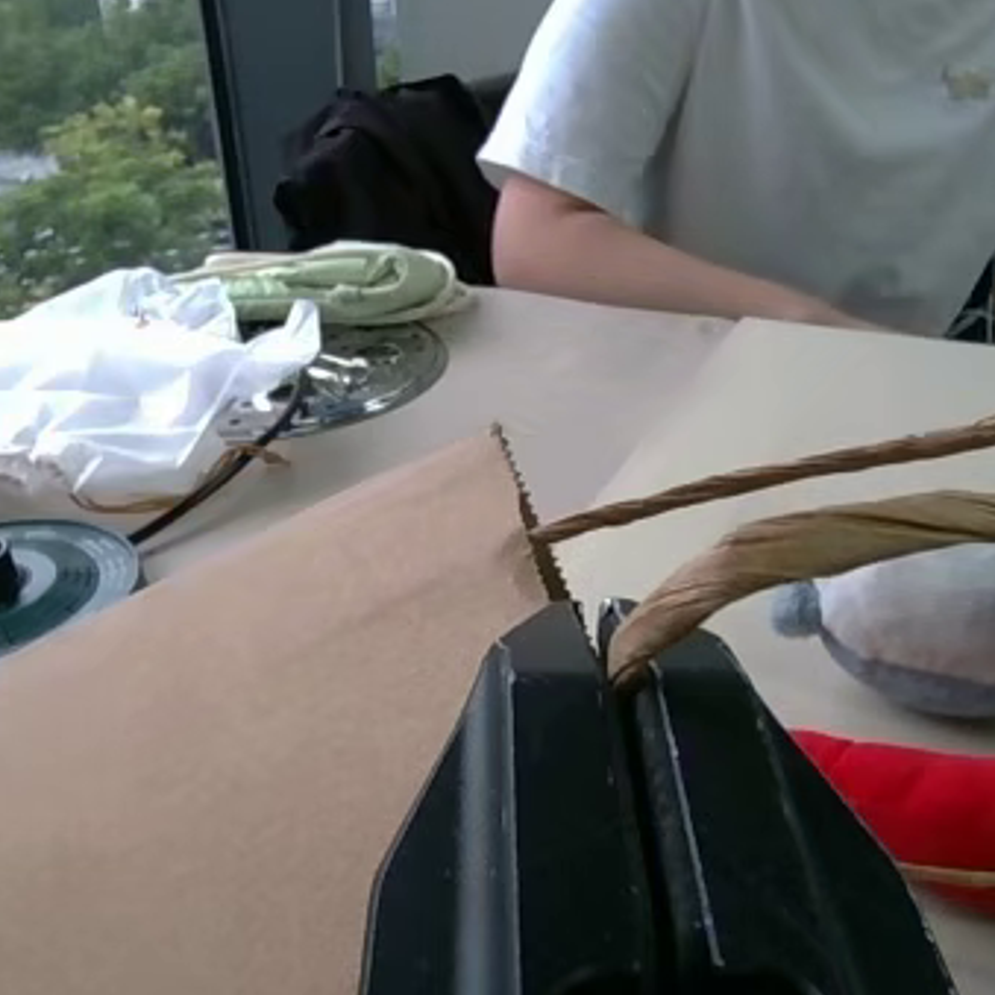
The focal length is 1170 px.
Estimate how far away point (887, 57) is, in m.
0.808
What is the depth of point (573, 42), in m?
0.816
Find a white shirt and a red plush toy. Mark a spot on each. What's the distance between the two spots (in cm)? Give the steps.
White shirt: at (849, 95), depth ≈ 81.0 cm
Red plush toy: at (943, 811), depth ≈ 29.7 cm
Difference in the image plane ≈ 43.1 cm
Depth difference = 81.0 - 29.7 = 51.3 cm
Straight-line distance = sqrt(difference in the image plane^2 + depth difference^2) = sqrt(43.1^2 + 51.3^2) = 67.0 cm
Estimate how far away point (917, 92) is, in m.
0.818
